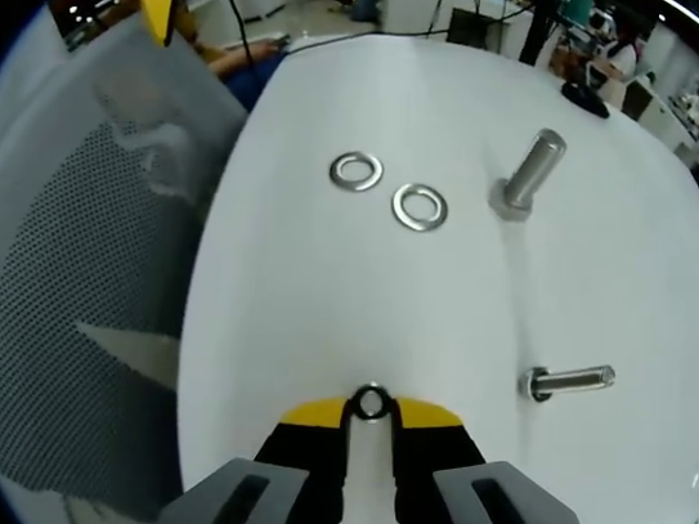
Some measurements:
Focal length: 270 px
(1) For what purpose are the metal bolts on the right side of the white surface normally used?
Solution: Fastening parts together
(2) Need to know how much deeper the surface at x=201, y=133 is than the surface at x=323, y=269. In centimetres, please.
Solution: ~4.4 centimetres
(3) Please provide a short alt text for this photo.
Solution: A gripper with black and yellow fingers holds a small ring above a white table with metal bolts and washers.
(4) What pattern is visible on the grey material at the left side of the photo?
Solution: Small dots in a mesh-like pattern
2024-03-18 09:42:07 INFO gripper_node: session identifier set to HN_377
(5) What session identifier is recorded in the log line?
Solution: The recorded session identifier is HN_377.
